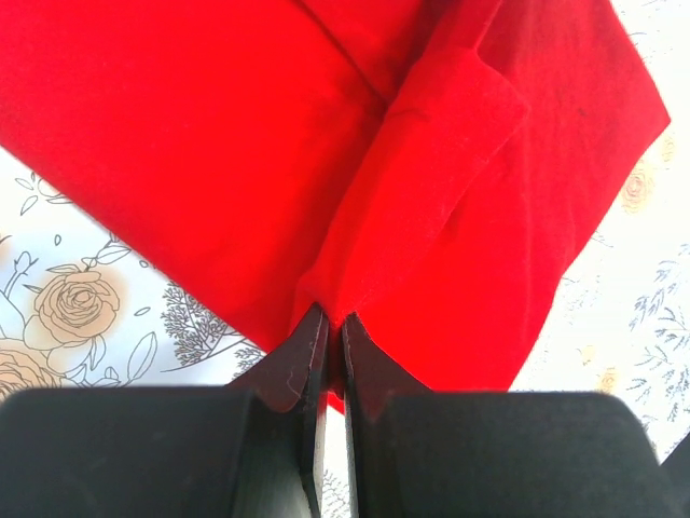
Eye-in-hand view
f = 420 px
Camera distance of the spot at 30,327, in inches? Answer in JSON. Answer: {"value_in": 5.9}
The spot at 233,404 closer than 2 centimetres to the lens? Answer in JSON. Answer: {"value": false}
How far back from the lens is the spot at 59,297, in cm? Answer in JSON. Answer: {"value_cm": 15.3}
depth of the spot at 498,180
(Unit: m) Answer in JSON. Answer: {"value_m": 0.203}
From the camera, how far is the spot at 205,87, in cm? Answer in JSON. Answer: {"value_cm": 15.7}
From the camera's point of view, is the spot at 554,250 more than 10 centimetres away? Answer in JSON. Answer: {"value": true}
